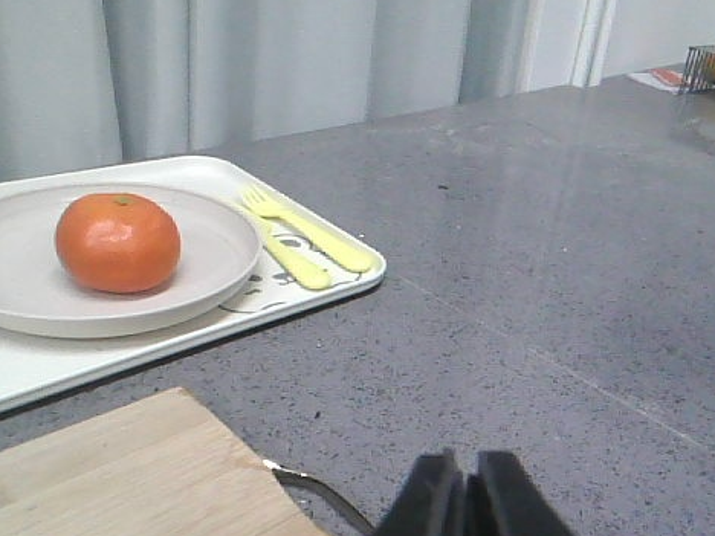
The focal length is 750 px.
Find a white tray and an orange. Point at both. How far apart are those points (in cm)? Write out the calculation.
White tray: at (20, 368), depth ≈ 41.5 cm
Orange: at (118, 243), depth ≈ 45.6 cm
Offset in the image plane ≈ 8.1 cm
Depth offset = 45.6 − 41.5 = 4.1 cm
Straight-line distance = √(offset in the image plane² + depth offset²) = √(8.1² + 4.1²) = 9.1 cm
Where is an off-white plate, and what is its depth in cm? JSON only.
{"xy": [26, 293], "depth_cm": 47.8}
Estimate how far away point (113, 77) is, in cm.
67.6
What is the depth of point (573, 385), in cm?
47.9
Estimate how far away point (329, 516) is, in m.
0.355
